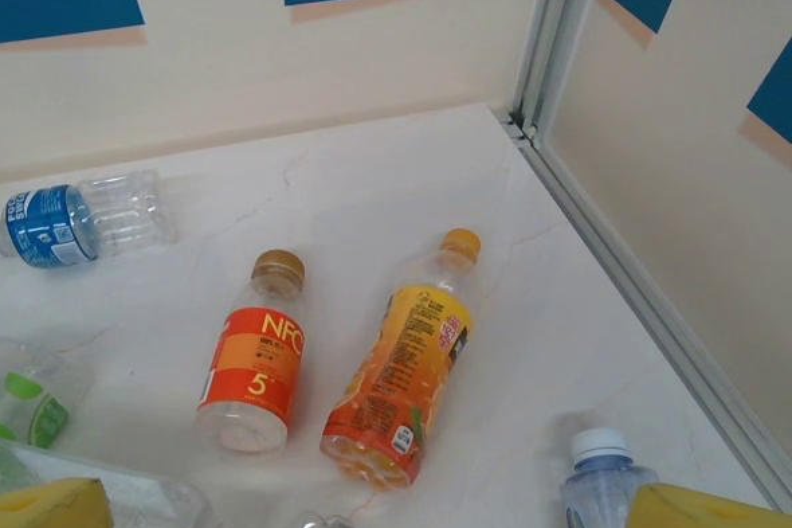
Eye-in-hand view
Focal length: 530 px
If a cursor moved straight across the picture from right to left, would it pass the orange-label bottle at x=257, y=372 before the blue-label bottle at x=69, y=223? yes
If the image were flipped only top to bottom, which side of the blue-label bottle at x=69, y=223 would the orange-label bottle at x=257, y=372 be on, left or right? right
